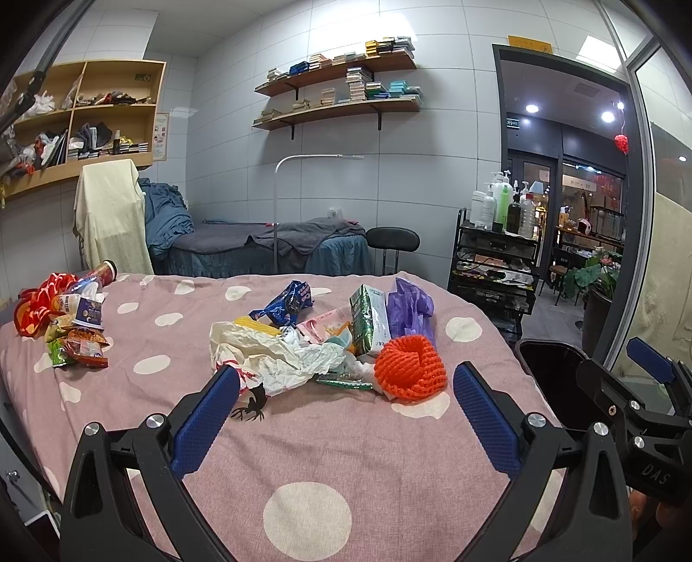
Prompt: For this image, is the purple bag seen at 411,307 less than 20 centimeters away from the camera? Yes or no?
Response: no

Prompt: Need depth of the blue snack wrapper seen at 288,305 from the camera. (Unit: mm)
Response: about 445 millimeters

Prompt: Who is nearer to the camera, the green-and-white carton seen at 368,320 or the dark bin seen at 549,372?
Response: the green-and-white carton

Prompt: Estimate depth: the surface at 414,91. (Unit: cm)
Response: about 115 centimeters

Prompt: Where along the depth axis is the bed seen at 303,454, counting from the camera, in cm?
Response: about 20 centimeters

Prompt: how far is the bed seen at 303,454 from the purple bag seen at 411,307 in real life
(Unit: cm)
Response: about 27 centimeters

